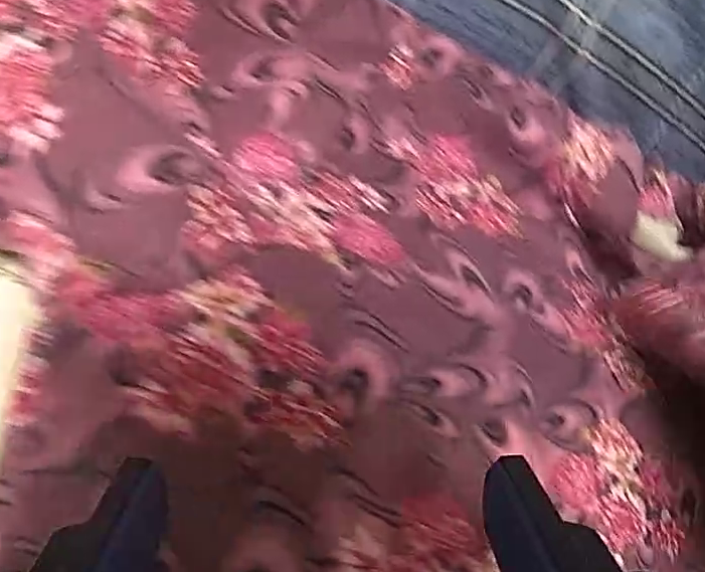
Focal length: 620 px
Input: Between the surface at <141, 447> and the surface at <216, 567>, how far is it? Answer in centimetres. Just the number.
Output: 2.9
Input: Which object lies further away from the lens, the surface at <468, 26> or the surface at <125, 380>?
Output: surface at <468, 26>
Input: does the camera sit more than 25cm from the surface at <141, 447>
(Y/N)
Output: N
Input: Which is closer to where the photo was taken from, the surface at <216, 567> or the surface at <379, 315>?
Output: surface at <216, 567>
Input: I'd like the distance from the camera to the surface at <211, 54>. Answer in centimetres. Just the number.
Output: 19.3
